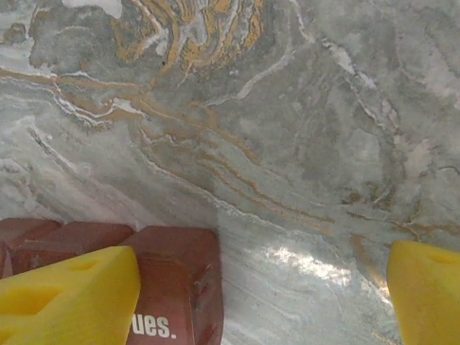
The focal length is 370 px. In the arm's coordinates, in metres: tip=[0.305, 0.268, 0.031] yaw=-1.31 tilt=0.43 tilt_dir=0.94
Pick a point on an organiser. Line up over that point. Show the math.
Organiser: pixel (178, 273)
Going straight down, the gripper lands at: (276, 237)
Offset right in the picture ≈ -0.020 m
Offset up in the picture ≈ -0.002 m
Picture right, in the arm's axes = (cos(yaw), sin(yaw)) = (cos(-1.31), sin(-1.31)) = (0.258, -0.966)
Picture up, in the arm's axes = (-sin(yaw), cos(yaw)) = (0.966, 0.258)
Move = offset right × picture right + offset up × picture up = -0.020 × (0.258, -0.966) + (-0.002) × (0.966, 0.258) = (-0.007, 0.019) m
Target = tip + move = (0.305, 0.268) + (-0.007, 0.019) = (0.298, 0.287) m
Distance to move = √((-0.007)² + 0.019²) = 0.02025 m
Lined up already (within 0.02 m)? 0.02025 ≥ 0.02, so no
